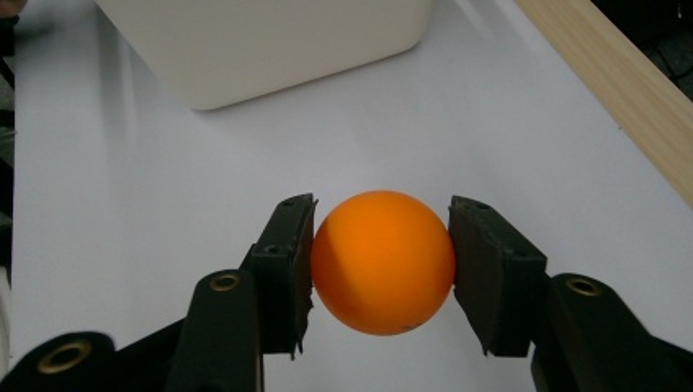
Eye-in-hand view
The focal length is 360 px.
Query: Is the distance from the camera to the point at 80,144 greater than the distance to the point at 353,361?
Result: yes
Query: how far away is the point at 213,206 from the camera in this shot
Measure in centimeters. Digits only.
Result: 29.0
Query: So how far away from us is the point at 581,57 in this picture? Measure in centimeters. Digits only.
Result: 37.1
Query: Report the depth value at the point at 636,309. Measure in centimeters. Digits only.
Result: 24.6
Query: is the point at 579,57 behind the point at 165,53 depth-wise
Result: yes
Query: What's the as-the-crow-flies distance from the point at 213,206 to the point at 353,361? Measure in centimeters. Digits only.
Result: 16.2
